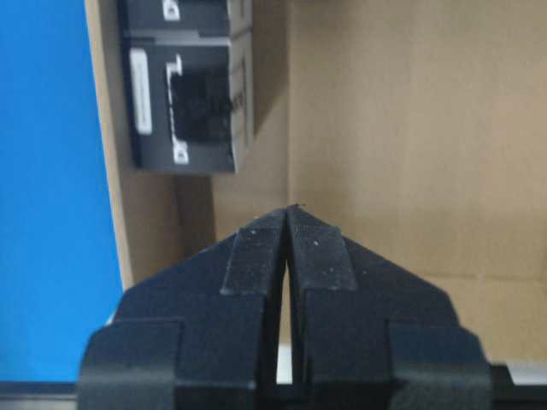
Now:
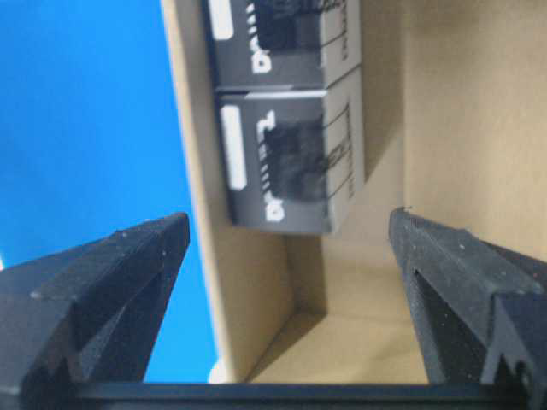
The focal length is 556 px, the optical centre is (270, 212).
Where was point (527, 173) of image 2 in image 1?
[389, 127]
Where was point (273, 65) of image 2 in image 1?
[181, 12]
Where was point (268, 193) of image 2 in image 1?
[174, 137]
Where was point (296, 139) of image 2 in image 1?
[201, 84]
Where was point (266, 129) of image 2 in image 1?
[173, 75]
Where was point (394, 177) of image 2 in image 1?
[279, 132]
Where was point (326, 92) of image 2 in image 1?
[229, 43]
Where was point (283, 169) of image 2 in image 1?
[189, 113]
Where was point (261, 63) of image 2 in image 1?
[170, 10]
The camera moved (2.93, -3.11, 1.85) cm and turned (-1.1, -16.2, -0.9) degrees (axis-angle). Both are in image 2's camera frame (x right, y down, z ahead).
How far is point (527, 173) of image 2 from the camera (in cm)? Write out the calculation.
Match in image 1: (389, 127)
Lens distortion: small
With the camera's turn undone = (389, 127) rotated by (1.1, 16.2, 0.9) degrees = (572, 109)
Shift in y = 109 - 173 = -64 px
Pixels from centre = 109 - 212 = -103 px
Depth = (focal length · move down - pixels from centre · move ahead) / shift = (556 · (-3.11) - (-103) · 1.85) / (-64) = (-1729.16 - (-190.55)) / (-64) = -1538.61 / (-64) = 24.0 cm
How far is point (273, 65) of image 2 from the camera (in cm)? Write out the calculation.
Match in image 1: (181, 12)
Lens distortion: small
With the camera's turn undone = (181, 12) rotated by (1.1, 16.2, 0.9) degrees = (342, 1)
Shift in x = 342 - 273 = 69 px
Pixels from centre = 342 - 270 = 72 px
Depth = (focal length · move right - pixels from centre · move ahead) / shift = (556 · 2.93 - 72 · 1.85) / 69 = (1629.08 - 133.2) / 69 = 1495.88 / 69 = 21.7 cm
